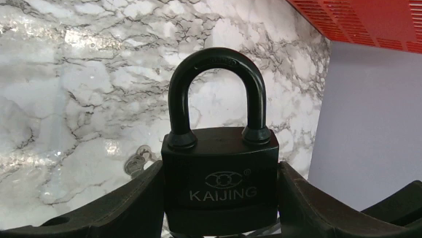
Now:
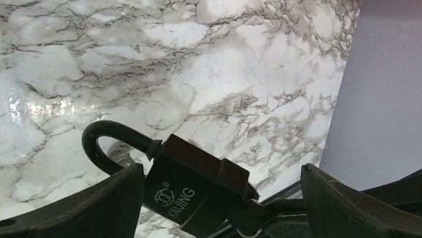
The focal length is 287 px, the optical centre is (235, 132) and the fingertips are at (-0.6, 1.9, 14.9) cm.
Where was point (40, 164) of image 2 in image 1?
[68, 168]
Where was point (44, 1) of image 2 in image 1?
[93, 25]
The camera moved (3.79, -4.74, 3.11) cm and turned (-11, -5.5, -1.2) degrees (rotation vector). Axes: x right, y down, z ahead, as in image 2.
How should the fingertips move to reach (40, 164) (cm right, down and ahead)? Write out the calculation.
In image 1: (68, 168)
Lens distortion: small
Corrected for the turn = (68, 168) rotated by (11, 5.5, 1.2) degrees = (104, 109)
Parallax in x = 104 - 40 = 64 px
Pixels from centre = 104 - 235 = -131 px
Depth = (focal length * move right - pixels from centre * move ahead) / parallax = (287 * 3.79 - (-131) * 3.11) / 64 = (1087.73 - (-407.41)) / 64 = 1495.14 / 64 = 23.4 cm
Right of the camera ~ -16.1 cm
Down from the camera ~ 2.7 cm
Offset = (right, down, depth) - fingertips = (-16.1, 2.7, 23.4) - (-0.6, 1.9, 14.9) = (-15.5, 0.8, 8.5) cm
Between the fingers? no
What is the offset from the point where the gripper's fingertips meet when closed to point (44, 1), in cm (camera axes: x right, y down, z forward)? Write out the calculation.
In image 1: (93, 25)
Lens distortion: small
Corrected for the turn = (93, 25) rotated by (11, 5.5, 1.2) degrees = (117, -40)
Parallax in x = 117 - 44 = 73 px
Pixels from centre = 117 - 235 = -118 px
Depth = (focal length * move right - pixels from centre * move ahead) / parallax = (287 * 3.79 - (-118) * 3.11) / 73 = (1087.73 - (-366.98)) / 73 = 1454.71 / 73 = 19.9 cm
Right of the camera ~ -13.4 cm
Down from the camera ~ -9.3 cm
Offset = (right, down, depth) - fingertips = (-13.4, -9.3, 19.9) - (-0.6, 1.9, 14.9) = (-12.8, -11.2, 5.0) cm
Between the fingers? no
